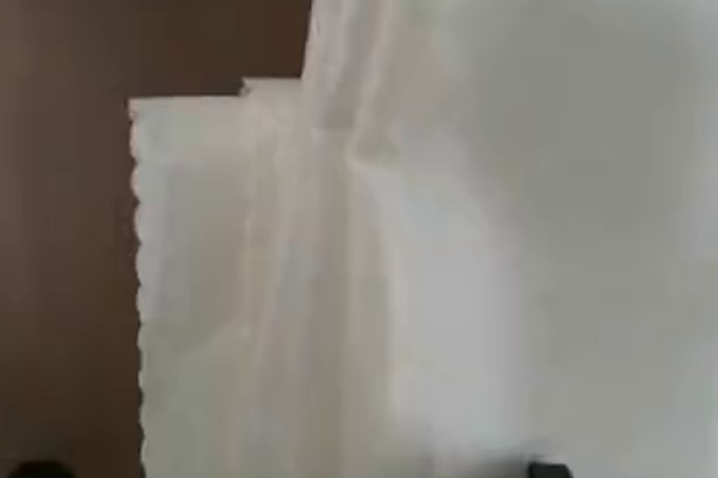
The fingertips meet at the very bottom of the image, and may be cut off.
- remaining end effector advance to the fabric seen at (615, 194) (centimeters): 0.6
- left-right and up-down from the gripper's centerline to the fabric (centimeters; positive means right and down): 6.1, -5.5
